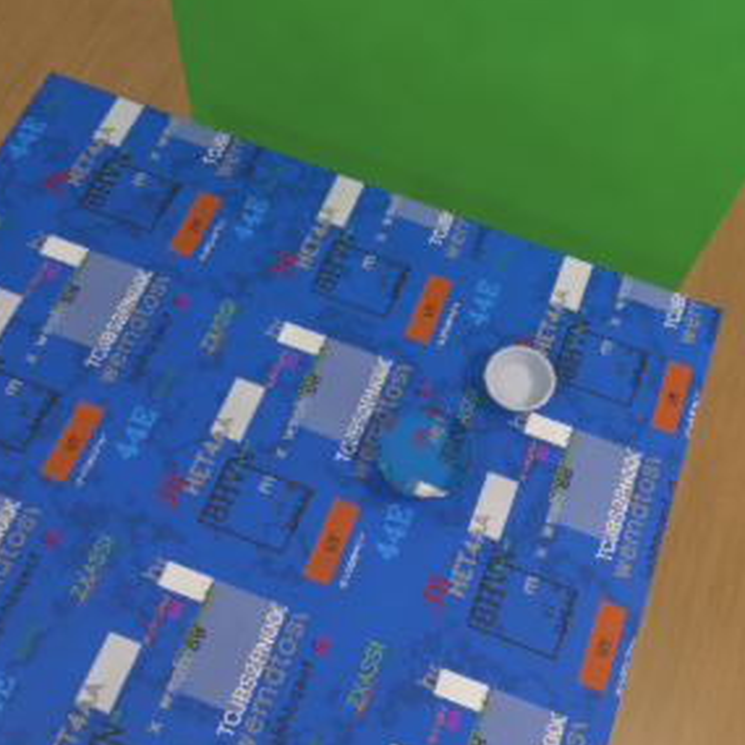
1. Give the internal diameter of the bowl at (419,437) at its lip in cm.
8 cm
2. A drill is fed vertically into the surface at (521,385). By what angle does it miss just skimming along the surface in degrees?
89°
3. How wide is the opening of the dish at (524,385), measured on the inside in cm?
6 cm
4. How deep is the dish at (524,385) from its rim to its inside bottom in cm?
2 cm
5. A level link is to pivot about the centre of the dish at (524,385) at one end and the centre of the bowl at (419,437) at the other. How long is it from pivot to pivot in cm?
11 cm
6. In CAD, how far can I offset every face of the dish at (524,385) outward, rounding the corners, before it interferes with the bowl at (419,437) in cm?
4 cm
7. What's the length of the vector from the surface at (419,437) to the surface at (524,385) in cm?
11 cm
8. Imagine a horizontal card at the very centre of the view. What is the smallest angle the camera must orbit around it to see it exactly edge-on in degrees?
65°
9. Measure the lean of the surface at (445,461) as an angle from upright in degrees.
88°
